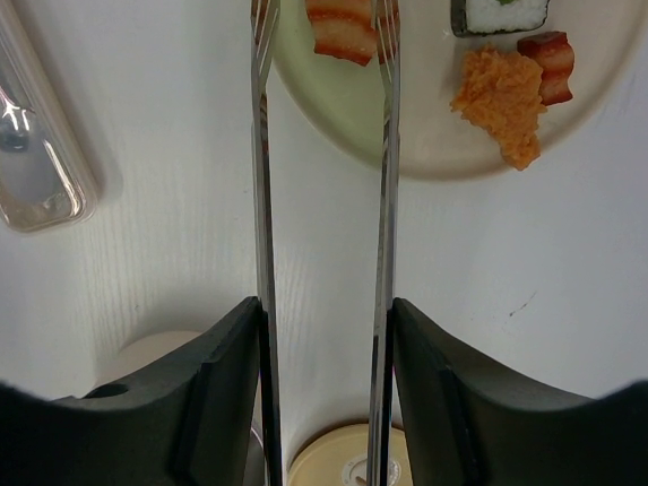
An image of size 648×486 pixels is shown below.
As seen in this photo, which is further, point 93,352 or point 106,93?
point 93,352

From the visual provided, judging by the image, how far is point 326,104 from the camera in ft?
0.787

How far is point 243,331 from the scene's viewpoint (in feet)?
0.378

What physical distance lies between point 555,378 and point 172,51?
335 millimetres

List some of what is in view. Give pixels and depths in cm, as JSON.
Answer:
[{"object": "pale plate", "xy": [416, 141], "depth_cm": 25.1}, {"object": "white-black roll", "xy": [502, 0], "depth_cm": 20.7}]

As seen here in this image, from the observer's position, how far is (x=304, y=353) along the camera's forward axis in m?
0.299

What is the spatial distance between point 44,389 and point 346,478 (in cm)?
22.0

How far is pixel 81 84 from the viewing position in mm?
233

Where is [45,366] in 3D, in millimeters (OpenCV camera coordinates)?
(-182, 81, 288)

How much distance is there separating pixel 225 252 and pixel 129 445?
222mm

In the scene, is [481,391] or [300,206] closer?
[481,391]

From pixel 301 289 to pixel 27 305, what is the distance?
169 millimetres

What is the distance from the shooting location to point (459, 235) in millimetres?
279

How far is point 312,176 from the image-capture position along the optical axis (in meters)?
0.259

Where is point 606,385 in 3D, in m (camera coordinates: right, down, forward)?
(0.216, 0.109, 0.331)

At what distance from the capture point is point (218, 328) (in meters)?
0.112

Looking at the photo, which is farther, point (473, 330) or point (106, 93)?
point (473, 330)

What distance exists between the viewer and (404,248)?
27.9cm
